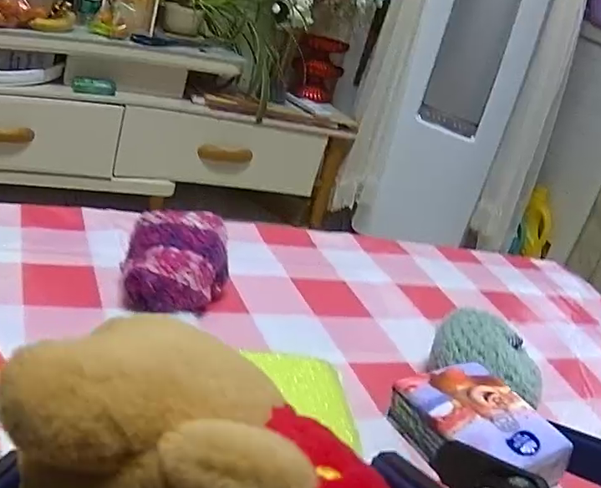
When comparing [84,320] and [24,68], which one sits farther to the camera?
[24,68]

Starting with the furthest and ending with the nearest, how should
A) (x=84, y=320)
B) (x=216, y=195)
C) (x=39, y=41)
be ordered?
(x=216, y=195)
(x=39, y=41)
(x=84, y=320)

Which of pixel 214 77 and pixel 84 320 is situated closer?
pixel 84 320

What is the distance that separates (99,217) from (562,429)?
0.384 metres

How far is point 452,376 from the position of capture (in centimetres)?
27.1

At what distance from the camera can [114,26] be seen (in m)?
1.248

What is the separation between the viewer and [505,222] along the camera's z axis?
1633 mm

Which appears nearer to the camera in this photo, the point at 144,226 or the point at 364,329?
the point at 144,226

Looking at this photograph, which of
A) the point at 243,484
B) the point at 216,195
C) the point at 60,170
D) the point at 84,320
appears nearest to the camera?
the point at 243,484

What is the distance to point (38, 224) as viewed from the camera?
1.482ft

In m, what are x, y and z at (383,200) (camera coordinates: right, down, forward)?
(0.214, -0.114, 1.599)

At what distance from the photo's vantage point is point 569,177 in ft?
6.350

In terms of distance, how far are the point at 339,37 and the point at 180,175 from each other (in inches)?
24.08

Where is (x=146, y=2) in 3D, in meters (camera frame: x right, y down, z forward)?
(-0.336, -0.568, 1.339)

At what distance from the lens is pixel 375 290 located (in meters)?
0.523

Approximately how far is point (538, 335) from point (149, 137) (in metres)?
1.041

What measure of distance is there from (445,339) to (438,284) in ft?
0.583

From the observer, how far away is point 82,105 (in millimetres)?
1267

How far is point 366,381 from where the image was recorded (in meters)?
0.396

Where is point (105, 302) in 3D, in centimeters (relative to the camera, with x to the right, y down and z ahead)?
(-12.5, 3.7, 38.7)

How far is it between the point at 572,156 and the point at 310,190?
95.5cm

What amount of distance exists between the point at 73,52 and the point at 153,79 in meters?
0.203

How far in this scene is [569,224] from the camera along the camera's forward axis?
1941mm
